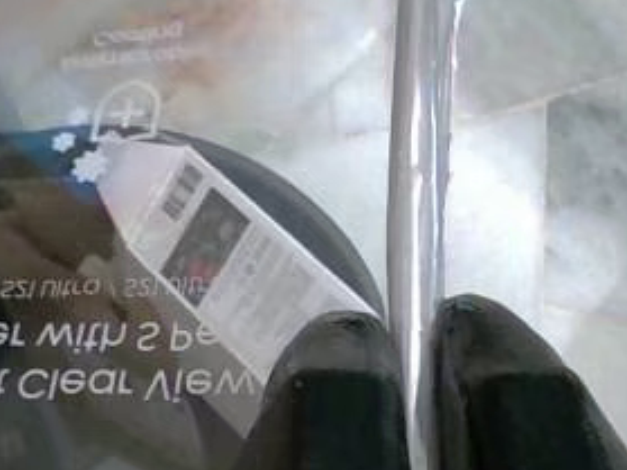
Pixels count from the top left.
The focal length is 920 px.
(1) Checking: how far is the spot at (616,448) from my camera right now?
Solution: 2.6 inches.
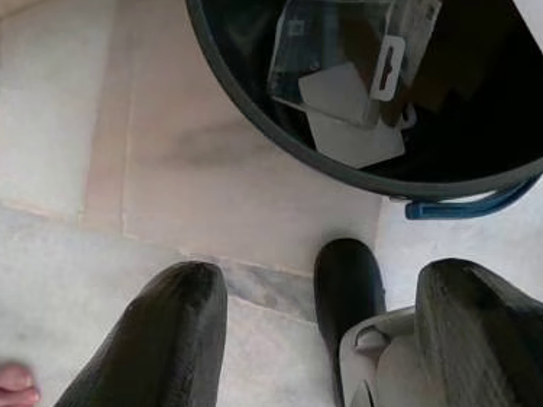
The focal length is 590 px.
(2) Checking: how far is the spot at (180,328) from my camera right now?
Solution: 2.8 inches.
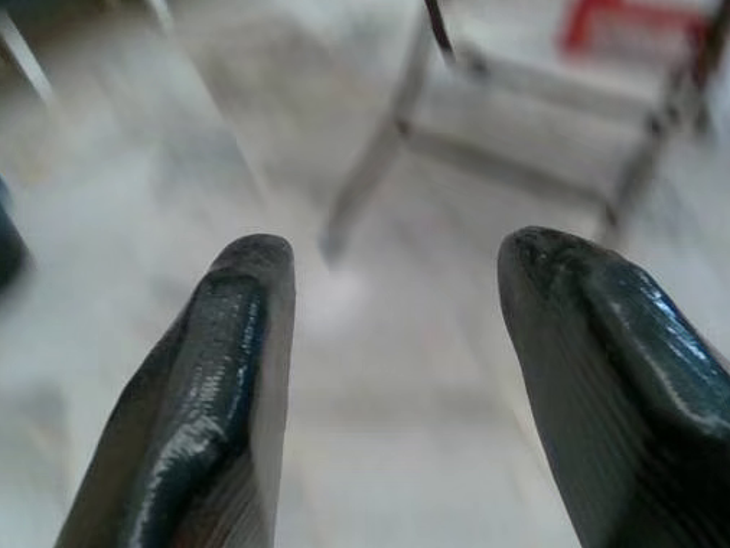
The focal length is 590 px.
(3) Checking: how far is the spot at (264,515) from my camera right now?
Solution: 2.6 inches.
